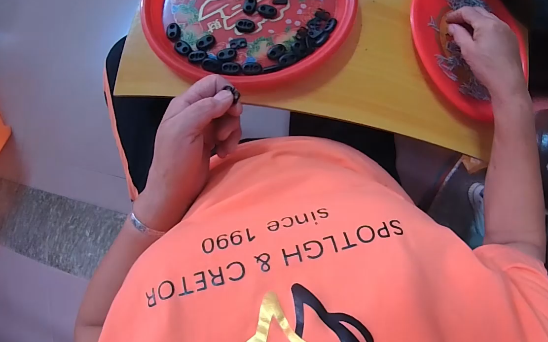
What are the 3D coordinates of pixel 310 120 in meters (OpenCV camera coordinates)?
(0.060, -0.086, 0.504)

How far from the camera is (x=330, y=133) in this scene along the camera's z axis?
0.484 metres

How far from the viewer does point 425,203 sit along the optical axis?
37.73 inches

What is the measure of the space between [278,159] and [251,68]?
0.398 feet

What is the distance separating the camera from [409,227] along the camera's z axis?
0.602ft

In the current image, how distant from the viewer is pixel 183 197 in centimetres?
25.6

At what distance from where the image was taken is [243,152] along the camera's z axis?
0.323 meters

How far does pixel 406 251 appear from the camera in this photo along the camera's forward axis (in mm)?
170

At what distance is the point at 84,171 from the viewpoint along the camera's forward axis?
1038 mm

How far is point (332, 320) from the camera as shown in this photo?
14.4cm

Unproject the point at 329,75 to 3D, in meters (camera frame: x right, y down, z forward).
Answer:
(0.062, -0.116, 0.345)

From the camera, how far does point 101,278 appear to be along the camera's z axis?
10.93 inches

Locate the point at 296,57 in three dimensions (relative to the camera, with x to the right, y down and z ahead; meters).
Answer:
(0.022, -0.133, 0.331)
